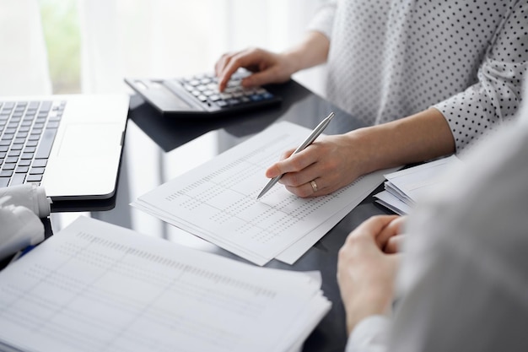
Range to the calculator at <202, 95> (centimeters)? I'd estimate 120.2 centimeters.
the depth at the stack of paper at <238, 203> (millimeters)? Around 980 millimeters.
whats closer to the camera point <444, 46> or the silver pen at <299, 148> The silver pen at <299, 148> is closest.
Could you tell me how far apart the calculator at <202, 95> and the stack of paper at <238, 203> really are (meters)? 0.267 meters or so.
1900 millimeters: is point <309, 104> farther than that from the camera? no
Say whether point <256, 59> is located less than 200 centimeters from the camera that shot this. yes
